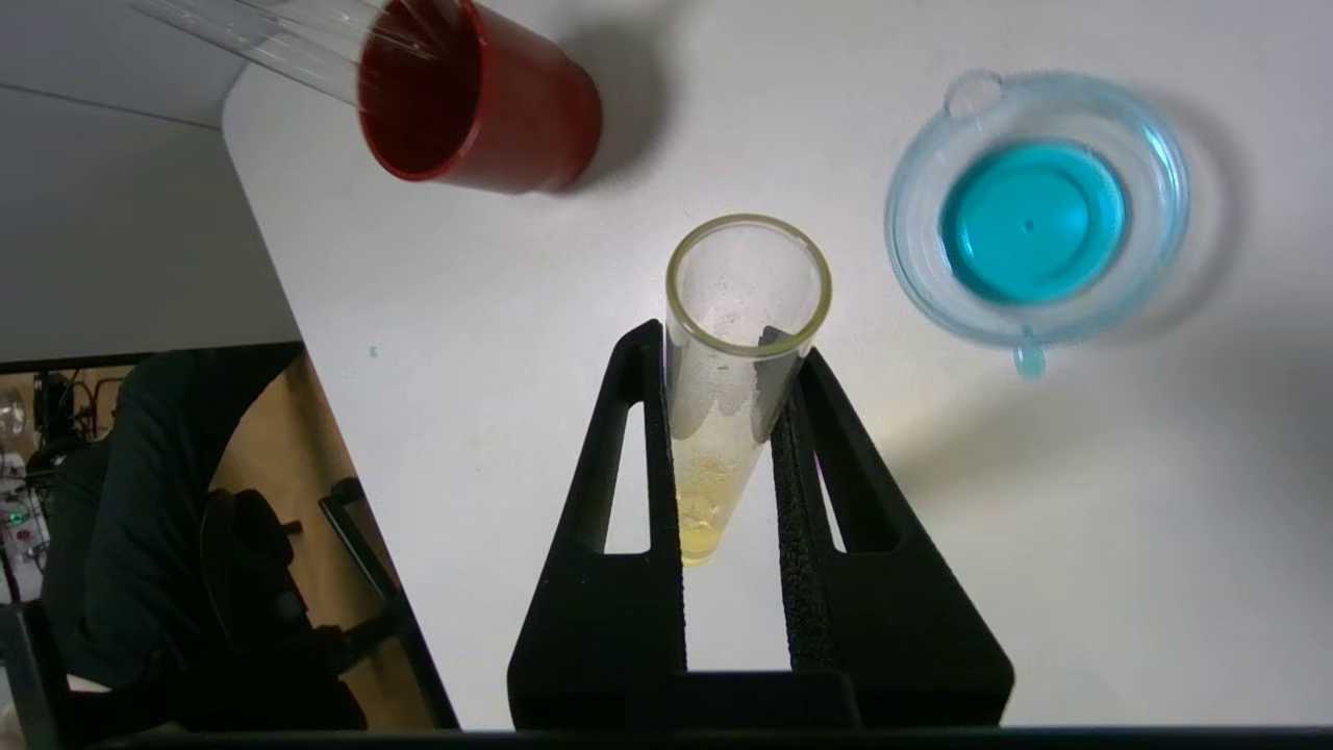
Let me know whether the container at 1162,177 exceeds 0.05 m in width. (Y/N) Y
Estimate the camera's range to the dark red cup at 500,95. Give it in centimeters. 27.2
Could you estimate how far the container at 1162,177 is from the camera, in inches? 9.2
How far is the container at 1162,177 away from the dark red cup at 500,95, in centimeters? 24.9
